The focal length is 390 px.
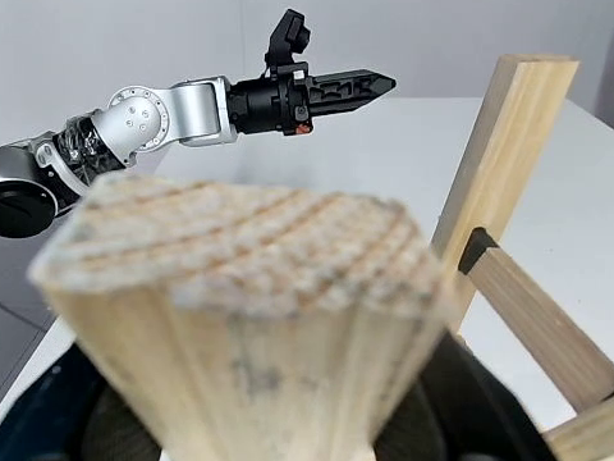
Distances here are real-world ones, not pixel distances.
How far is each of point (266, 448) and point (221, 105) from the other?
1.218 ft

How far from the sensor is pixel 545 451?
0.054m

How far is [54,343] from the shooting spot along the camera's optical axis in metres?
0.341

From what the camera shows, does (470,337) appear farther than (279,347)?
Yes

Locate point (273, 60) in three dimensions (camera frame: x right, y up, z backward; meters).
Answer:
(-0.033, 0.160, -0.381)

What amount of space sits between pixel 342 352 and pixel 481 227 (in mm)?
213

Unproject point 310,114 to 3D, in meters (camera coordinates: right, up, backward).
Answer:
(0.002, 0.111, -0.387)

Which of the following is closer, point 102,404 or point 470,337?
point 102,404

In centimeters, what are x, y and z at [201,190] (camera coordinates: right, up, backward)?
(-1.9, 0.7, -7.0)

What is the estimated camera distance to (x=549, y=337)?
19.2cm

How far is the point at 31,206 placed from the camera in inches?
14.89

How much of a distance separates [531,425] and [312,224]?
0.147 ft

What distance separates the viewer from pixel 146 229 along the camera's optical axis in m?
0.062

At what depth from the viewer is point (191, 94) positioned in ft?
1.251

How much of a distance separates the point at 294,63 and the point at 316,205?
13.68 inches

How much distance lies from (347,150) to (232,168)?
0.645 ft

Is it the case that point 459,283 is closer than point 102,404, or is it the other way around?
point 102,404

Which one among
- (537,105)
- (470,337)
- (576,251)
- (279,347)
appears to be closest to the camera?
(279,347)

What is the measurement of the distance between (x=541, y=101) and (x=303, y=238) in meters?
0.206

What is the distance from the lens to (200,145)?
406 mm

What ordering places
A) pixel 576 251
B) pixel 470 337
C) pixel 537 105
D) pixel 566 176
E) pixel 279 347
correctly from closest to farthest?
pixel 279 347, pixel 537 105, pixel 470 337, pixel 576 251, pixel 566 176

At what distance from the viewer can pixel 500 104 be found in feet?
0.711

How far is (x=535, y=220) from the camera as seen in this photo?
20.10 inches
